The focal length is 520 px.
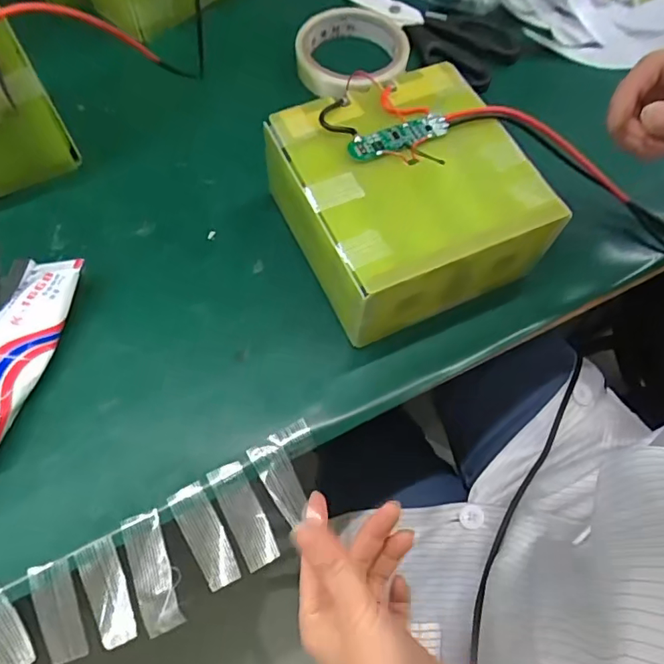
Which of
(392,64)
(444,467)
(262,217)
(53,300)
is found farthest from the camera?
(444,467)

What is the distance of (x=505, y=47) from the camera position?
1.554 ft

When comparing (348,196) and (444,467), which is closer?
(348,196)

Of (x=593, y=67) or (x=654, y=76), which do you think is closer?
(x=654, y=76)

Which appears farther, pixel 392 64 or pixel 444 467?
pixel 444 467

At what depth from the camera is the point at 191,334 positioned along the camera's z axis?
1.141ft

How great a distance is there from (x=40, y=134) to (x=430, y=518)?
1.393 feet

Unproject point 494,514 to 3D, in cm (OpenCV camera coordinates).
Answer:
(13.5, 15.1, 42.6)

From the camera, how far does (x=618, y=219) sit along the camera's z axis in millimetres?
386

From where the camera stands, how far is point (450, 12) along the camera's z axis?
1.646 feet

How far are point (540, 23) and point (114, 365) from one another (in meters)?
0.492

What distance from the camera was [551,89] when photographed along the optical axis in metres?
0.466

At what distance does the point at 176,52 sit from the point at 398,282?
0.354 metres

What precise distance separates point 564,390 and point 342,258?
272mm

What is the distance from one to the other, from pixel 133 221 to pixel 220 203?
0.064m

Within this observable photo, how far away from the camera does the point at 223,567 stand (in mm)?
285

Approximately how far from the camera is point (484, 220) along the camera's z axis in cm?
30.2

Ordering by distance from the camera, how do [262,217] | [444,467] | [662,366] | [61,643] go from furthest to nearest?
[662,366] → [444,467] → [262,217] → [61,643]

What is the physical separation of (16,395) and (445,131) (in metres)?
0.308

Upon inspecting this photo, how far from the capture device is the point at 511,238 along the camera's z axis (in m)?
0.301

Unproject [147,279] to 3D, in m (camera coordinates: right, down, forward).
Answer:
(-0.129, -0.037, 0.361)

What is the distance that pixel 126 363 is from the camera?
33.5 cm

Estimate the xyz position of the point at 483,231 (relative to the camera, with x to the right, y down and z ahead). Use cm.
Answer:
(8.7, -5.8, 29.8)
